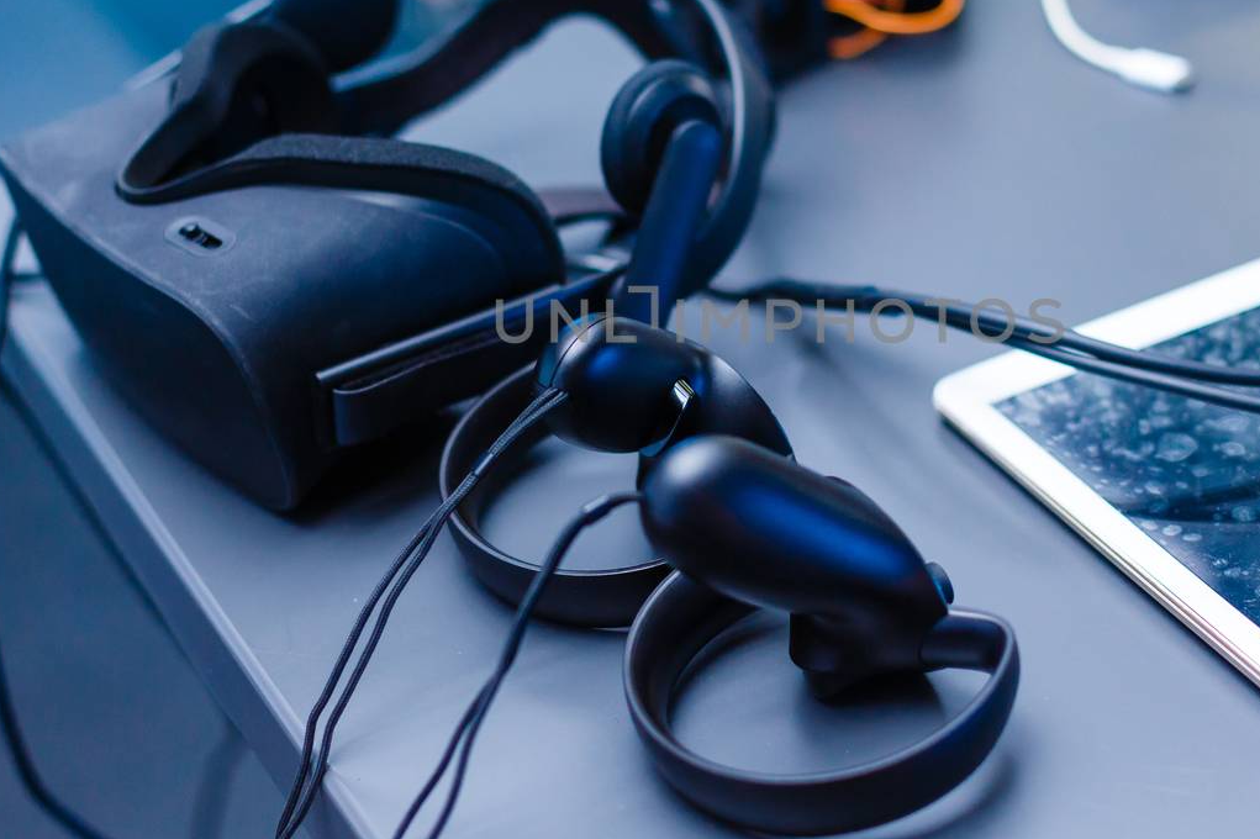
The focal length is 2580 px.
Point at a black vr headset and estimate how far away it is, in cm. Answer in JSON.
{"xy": [363, 222], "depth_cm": 80.1}
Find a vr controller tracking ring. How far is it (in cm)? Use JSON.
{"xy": [811, 791], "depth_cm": 68.4}
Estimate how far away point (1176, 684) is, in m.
0.732
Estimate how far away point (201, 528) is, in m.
0.813
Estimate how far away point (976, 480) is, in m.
0.806
